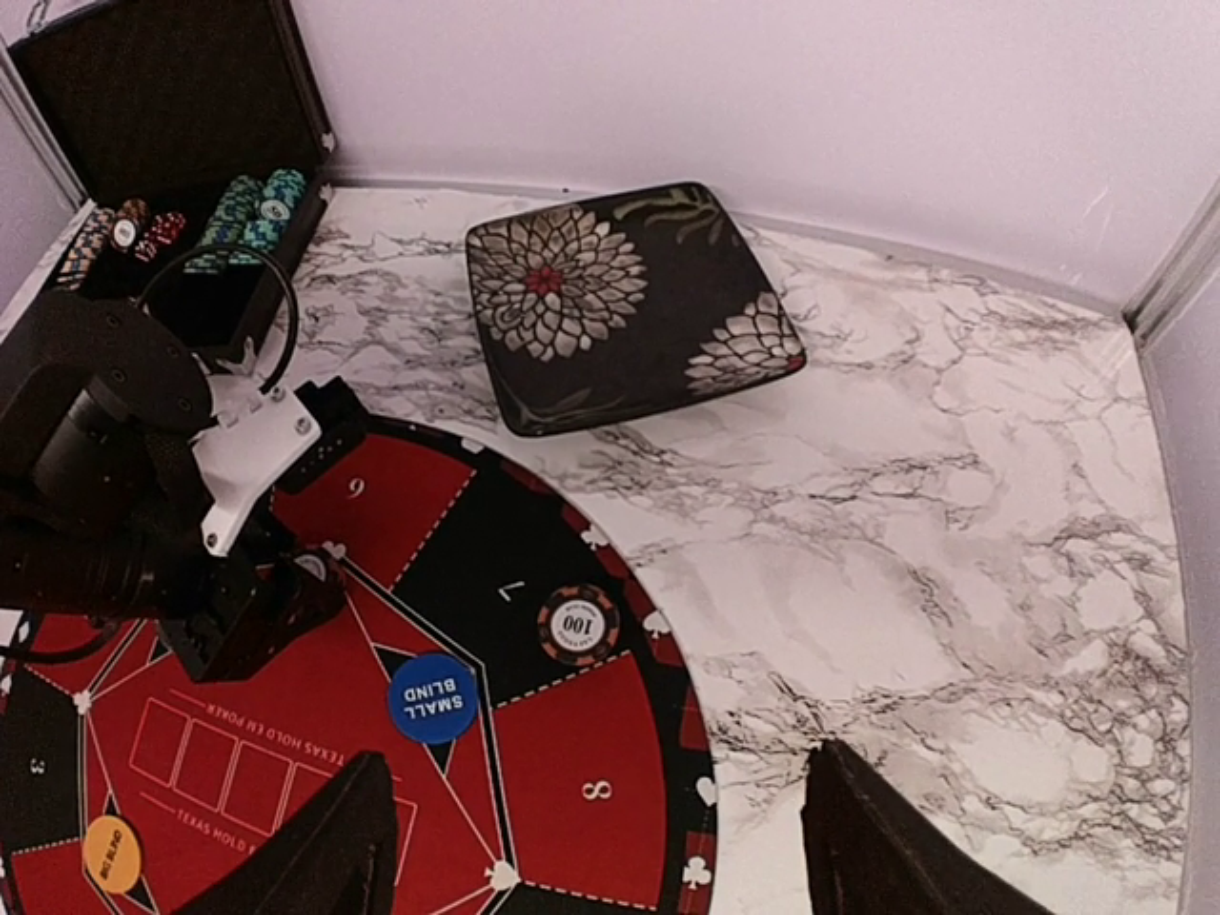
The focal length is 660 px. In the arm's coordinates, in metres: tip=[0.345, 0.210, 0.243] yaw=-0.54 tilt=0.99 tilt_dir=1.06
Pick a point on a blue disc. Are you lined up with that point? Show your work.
Blue disc: at (433, 691)
Where the gripper would land, going straight down: (618, 798)
Offset right in the picture ≈ -0.094 m
Offset up in the picture ≈ 0.054 m
Picture right, in the arm's axes = (cos(yaw), sin(yaw)) = (cos(-0.54), sin(-0.54)) = (0.858, -0.514)
Picture up, in the arm's axes = (-sin(yaw), cos(yaw)) = (0.514, 0.858)
Move = offset right · picture right + offset up · picture up = -0.094 · (0.858, -0.514) + 0.054 · (0.514, 0.858) = (-0.053, 0.095) m
Goal = tip + move = (0.345, 0.210) + (-0.053, 0.095) = (0.292, 0.305) m
Distance to move = √((-0.053)² + 0.095²) = 0.109 m
Lined up (within 0.02 m)? 0.109 ≥ 0.02, so no
